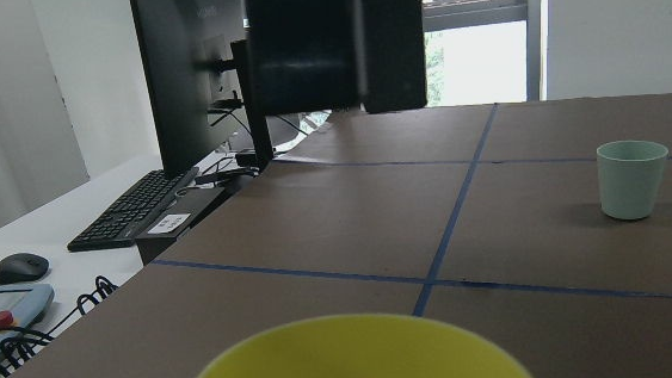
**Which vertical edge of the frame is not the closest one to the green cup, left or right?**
left

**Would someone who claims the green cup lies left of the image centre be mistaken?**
yes

